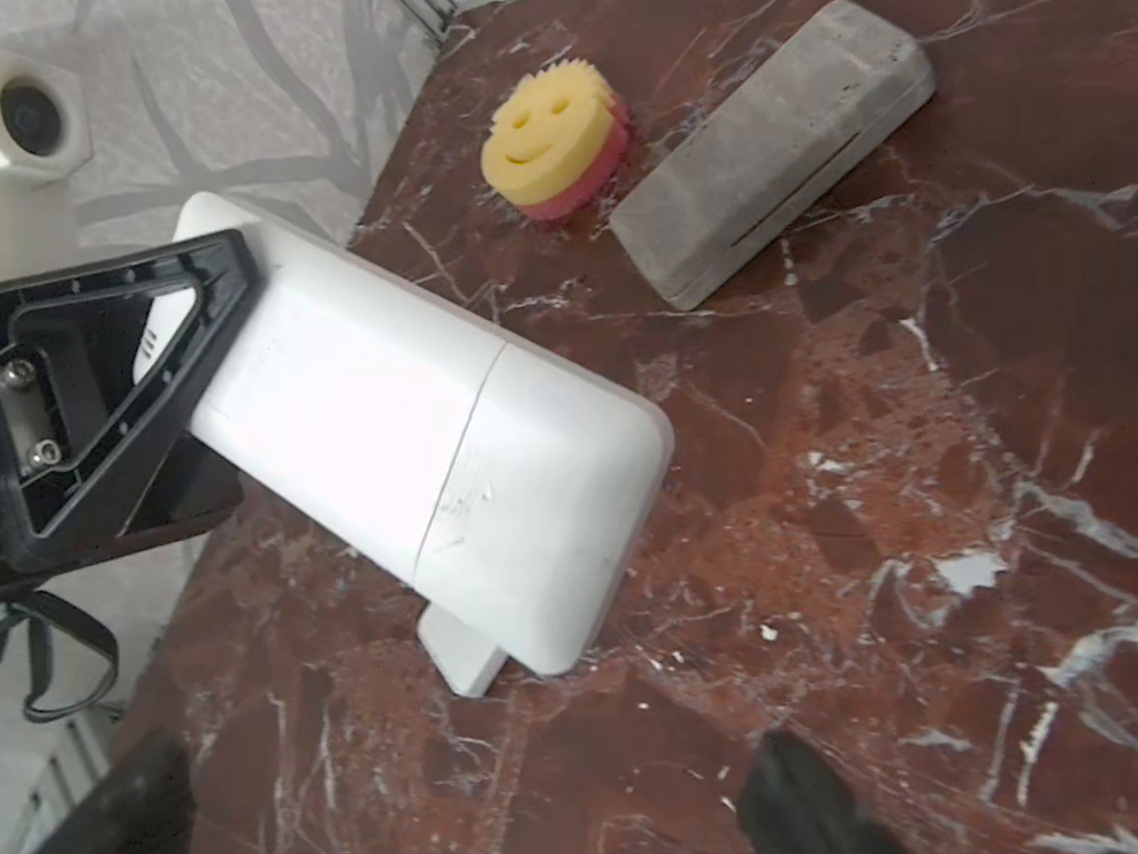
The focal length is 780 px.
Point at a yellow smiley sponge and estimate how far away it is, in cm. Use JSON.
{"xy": [547, 134], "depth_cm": 52.1}
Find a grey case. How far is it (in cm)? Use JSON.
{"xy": [777, 162], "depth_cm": 38.3}
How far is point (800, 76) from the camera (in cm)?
39.6
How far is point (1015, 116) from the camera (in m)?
0.347
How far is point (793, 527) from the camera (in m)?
0.335
